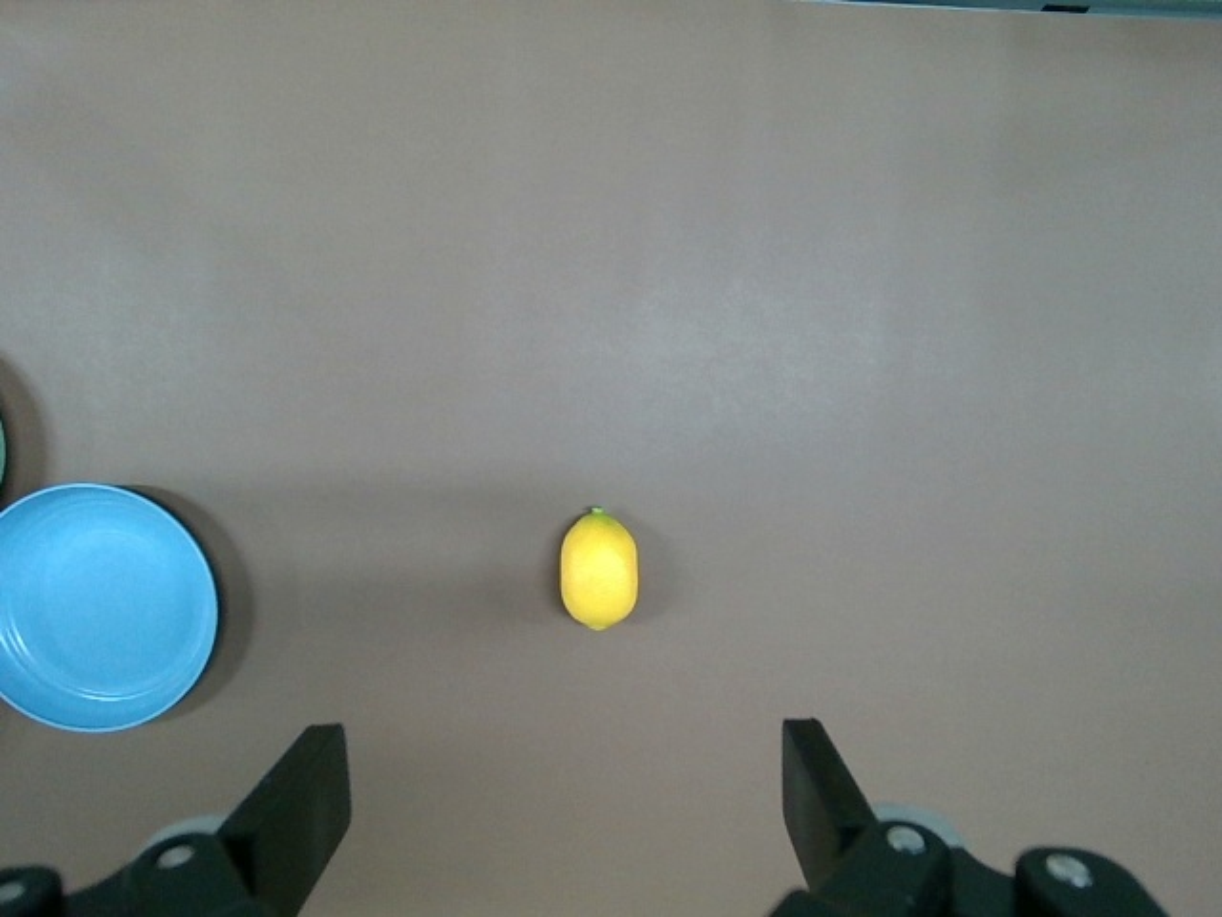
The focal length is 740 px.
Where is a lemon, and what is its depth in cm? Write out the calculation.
Pixel: (600, 549)
Edges: (598, 507), (598, 629)
Size in pixels = 629 - 507 = 122 px
True size ≈ 9.4 cm
Depth = focal length · true size / size in pixels = 740 · 9.4 / 122 = 57.0 cm
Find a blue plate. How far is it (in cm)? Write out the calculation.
Pixel: (107, 591)
Edges: (108, 486), (108, 730)
Size in pixels = 730 - 486 = 244 px
True size ≈ 19.7 cm
Depth = focal length · true size / size in pixels = 740 · 19.7 / 244 = 59.7 cm
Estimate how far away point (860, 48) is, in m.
0.57
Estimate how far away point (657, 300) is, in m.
0.59
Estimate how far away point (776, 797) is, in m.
0.62
